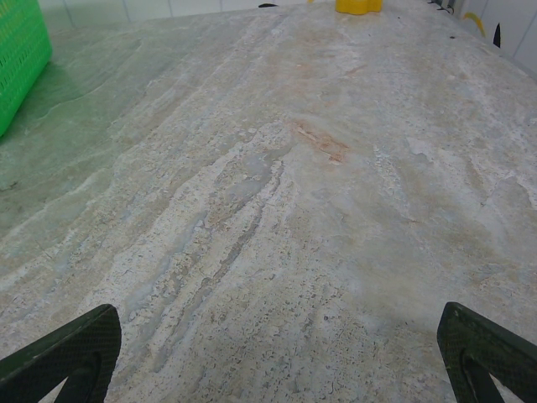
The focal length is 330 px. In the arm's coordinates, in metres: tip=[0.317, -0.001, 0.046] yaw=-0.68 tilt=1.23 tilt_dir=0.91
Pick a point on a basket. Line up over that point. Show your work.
Basket: at (25, 44)
Where the gripper would land: (285, 367)
Gap right in the image ≈ -0.215 m
Gap up in the image ≈ 0.250 m
Image right, in the arm's axes = (cos(yaw), sin(yaw)) = (cos(-0.68), sin(-0.68)) = (0.778, -0.629)
Image up, in the arm's axes = (-sin(yaw), cos(yaw)) = (0.629, 0.778)
Move = gap right · image right + gap up · image up = -0.215 · (0.778, -0.629) + 0.250 · (0.629, 0.778) = (-0.010, 0.330) m
New position = tip + move = (0.317, -0.001) + (-0.010, 0.330) = (0.307, 0.329) m
Distance to move = √((-0.010)² + 0.330²) = 0.330 m
Already lined up (within 0.02 m)? 0.330 ≥ 0.02, so no
